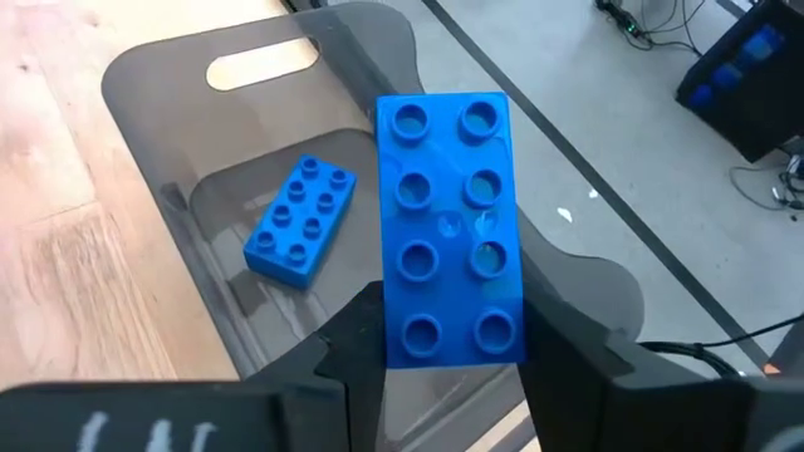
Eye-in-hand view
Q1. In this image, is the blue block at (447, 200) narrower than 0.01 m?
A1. no

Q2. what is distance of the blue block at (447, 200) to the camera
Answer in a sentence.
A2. In camera coordinates, the blue block at (447, 200) has a depth of 9.5 cm.

